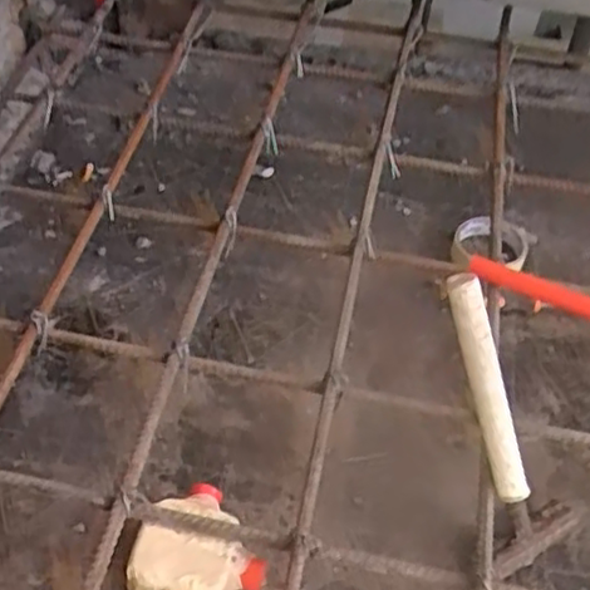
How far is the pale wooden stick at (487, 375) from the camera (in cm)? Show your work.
Edge pixels: (459, 273), (515, 504)
Physical size ≈ 19.1 cm
Apparent size = √((515 - 459)² + (504 - 273)²) = 238 px
Focal length ≈ 820 px
Depth = focal length × physical size / apparent size = 820 × 19.1 / 238 = 65.8 cm
